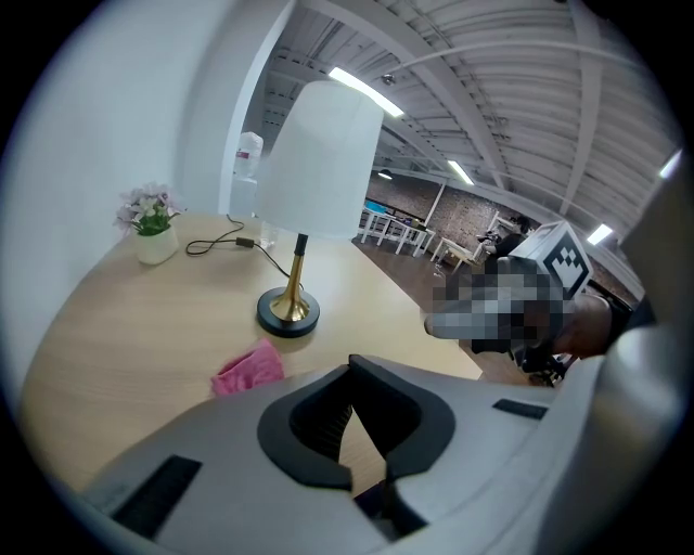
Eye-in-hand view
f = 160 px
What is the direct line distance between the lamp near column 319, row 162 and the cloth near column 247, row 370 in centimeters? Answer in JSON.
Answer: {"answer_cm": 27.1}
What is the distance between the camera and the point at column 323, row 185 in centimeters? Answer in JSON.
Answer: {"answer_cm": 16.5}
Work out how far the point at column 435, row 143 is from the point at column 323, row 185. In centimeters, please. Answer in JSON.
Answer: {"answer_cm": 508.9}
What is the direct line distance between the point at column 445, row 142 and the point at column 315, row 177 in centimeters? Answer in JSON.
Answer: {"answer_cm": 482.6}
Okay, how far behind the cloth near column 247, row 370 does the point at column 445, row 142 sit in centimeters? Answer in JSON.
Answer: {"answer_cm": 284.3}
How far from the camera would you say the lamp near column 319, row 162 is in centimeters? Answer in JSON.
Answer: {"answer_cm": 15.3}
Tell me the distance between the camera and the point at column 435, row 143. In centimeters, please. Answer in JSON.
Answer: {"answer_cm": 332.2}
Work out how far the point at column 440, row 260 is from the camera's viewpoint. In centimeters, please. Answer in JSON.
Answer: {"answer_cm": 470.1}
